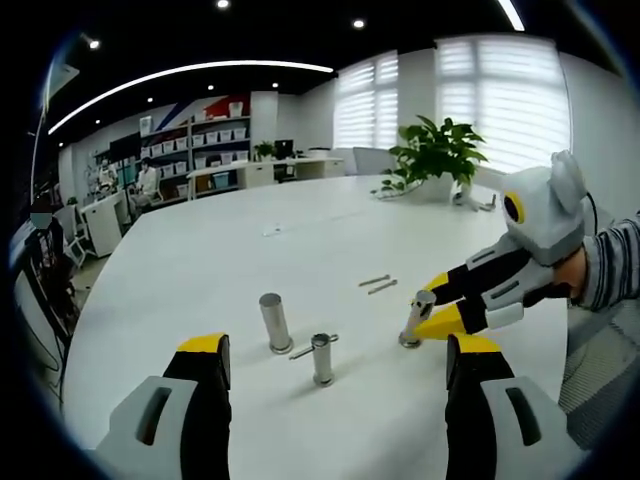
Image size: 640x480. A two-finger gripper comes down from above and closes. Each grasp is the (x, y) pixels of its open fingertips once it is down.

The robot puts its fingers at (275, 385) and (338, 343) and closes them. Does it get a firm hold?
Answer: Yes

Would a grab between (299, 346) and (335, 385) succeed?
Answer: Yes

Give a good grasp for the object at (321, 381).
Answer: [[301, 344], [342, 381]]

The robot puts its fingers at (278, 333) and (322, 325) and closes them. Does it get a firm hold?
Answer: No

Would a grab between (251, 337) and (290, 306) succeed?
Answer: Yes

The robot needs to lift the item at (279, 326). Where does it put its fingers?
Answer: [[254, 328], [296, 320]]

